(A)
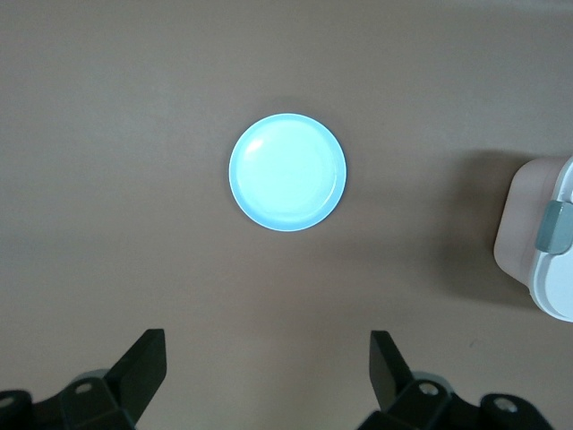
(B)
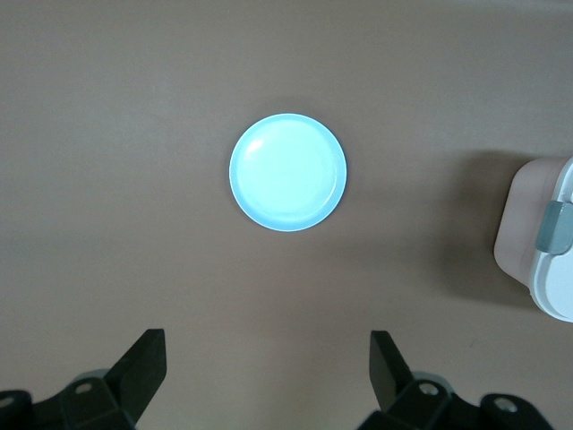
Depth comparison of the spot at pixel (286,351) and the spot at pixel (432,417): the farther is the spot at pixel (286,351).
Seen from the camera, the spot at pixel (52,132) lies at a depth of 55.9 centimetres.
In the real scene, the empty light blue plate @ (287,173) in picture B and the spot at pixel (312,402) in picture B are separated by 42.7 centimetres, point to point.
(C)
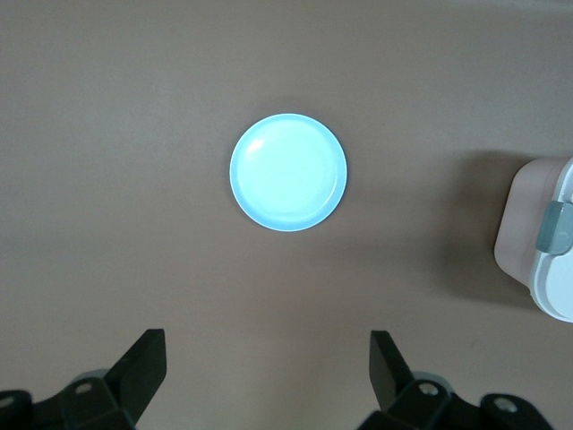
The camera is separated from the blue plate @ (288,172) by 56.5 centimetres.
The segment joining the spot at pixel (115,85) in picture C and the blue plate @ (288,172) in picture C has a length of 30.7 centimetres.
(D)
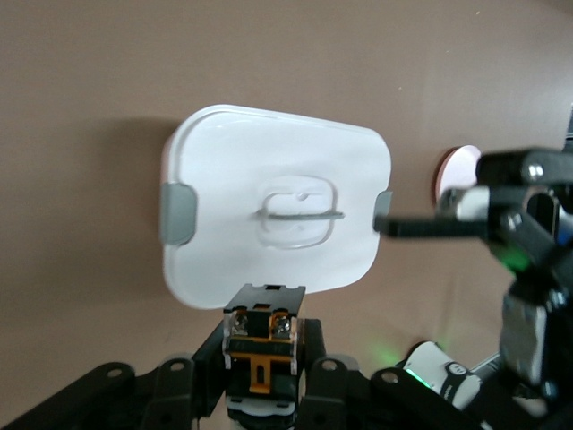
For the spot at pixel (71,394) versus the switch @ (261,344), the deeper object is the switch @ (261,344).
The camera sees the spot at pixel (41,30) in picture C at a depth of 53.2 centimetres.
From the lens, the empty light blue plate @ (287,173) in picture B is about 56.5 centimetres away.
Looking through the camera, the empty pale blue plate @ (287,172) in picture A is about 56.5 centimetres away.
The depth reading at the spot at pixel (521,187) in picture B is 52.4 centimetres.
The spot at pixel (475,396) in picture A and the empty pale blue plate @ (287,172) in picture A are 54.3 centimetres apart.
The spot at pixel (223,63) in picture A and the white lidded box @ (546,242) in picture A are 51.7 centimetres apart.
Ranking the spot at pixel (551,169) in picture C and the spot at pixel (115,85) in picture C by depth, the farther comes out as the spot at pixel (115,85) in picture C.
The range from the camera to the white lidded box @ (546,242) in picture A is 43.0 centimetres.
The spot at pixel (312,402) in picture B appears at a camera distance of 64.4 centimetres.
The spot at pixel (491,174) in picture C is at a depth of 56.9 centimetres.
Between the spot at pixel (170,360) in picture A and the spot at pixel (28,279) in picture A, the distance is 28.7 centimetres.
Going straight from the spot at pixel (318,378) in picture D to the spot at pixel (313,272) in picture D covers 38.3 centimetres.
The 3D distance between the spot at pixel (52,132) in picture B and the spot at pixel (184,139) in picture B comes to 21.6 centimetres.
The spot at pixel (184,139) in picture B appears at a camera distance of 56.0 centimetres.
